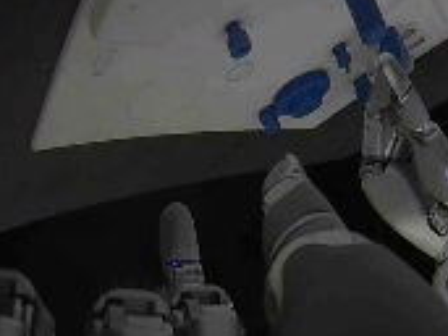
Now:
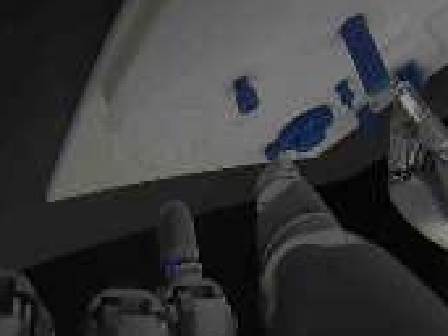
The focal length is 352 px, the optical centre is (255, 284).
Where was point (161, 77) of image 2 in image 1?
[149, 10]
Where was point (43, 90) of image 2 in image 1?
[29, 23]
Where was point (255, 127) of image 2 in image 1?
[249, 86]
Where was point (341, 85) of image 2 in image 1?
[339, 47]
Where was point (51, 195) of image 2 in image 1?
[36, 143]
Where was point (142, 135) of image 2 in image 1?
[132, 82]
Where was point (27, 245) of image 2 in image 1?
[14, 200]
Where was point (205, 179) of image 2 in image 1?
[198, 142]
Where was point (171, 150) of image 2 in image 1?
[162, 104]
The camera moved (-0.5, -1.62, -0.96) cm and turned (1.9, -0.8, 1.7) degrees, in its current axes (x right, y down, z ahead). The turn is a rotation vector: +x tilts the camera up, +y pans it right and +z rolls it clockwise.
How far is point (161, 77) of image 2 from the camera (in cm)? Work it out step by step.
Same point in image 1: (149, 10)
Lens distortion: too large to triangulate
Depth by eye ≈ 15.5 cm
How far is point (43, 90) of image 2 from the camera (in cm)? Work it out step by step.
Same point in image 1: (29, 23)
Lens distortion: too large to triangulate
Depth by eye ≈ 14.6 cm
